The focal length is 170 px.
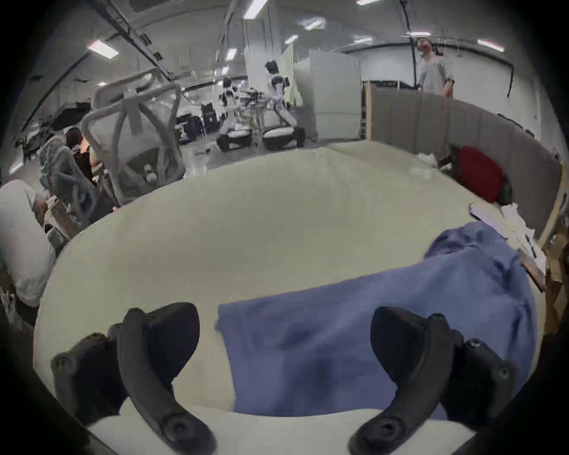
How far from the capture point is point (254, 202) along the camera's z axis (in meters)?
0.372

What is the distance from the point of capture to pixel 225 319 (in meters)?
0.173

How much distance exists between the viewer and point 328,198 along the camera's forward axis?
1.158 feet

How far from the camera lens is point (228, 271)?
230mm

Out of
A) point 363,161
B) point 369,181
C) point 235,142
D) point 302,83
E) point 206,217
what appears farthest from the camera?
point 235,142

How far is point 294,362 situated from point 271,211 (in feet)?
0.871

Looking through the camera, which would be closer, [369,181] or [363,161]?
[369,181]

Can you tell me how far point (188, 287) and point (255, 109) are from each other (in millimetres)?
3636

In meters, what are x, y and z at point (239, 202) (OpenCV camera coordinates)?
(-0.107, -0.060, 0.381)

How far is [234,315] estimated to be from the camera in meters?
0.177

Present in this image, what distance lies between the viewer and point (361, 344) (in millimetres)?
135

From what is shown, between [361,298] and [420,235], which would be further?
[420,235]

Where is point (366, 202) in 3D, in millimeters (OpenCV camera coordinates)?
(174, -55, 331)

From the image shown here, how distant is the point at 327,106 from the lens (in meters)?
2.333

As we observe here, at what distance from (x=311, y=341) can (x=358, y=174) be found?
44.2 centimetres

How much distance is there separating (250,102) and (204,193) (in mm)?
2991

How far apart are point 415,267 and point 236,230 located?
0.983ft

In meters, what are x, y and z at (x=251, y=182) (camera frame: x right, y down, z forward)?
(-0.095, -0.128, 0.459)

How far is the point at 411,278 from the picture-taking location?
0.594 ft

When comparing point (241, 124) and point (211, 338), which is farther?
point (241, 124)

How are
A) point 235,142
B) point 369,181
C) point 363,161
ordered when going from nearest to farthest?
point 369,181 → point 363,161 → point 235,142

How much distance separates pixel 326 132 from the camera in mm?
2634

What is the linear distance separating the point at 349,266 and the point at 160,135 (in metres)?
0.943
